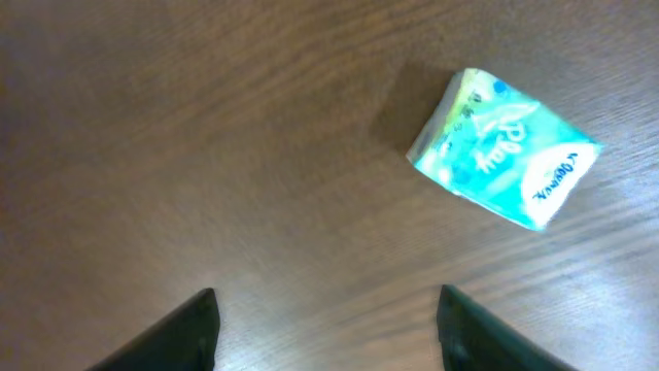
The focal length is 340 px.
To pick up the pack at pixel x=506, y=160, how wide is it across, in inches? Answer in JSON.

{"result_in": 3.0}

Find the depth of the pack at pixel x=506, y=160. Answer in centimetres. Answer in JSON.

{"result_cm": 15.8}

